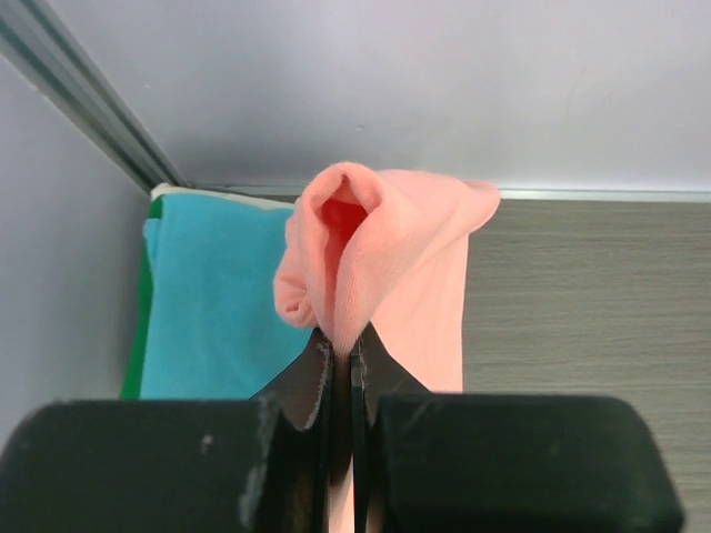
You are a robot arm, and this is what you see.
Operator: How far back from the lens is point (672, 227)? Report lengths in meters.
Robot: 0.504
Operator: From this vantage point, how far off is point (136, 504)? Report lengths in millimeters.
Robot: 29
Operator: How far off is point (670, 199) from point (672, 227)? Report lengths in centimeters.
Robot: 3.5
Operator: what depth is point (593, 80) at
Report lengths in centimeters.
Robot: 33.2
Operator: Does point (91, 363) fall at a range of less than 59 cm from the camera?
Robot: Yes
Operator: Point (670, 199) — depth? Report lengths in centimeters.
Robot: 51.2
